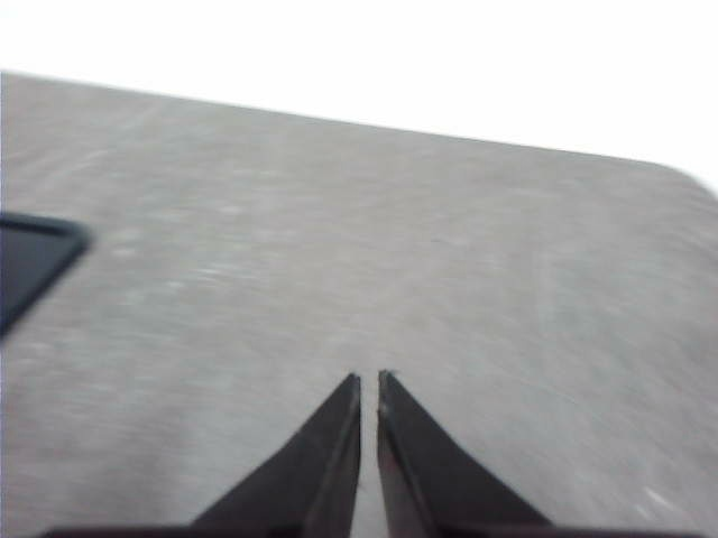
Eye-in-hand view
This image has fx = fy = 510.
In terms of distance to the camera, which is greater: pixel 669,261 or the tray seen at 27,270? Pixel 669,261, it's more distant.
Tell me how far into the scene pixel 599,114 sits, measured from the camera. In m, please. Depth: 0.673 m.
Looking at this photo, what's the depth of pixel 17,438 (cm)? About 24.3 cm from the camera.
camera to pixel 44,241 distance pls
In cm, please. About 37.0 cm from the camera.
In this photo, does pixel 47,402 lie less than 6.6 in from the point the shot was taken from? nope
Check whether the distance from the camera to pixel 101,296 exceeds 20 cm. yep
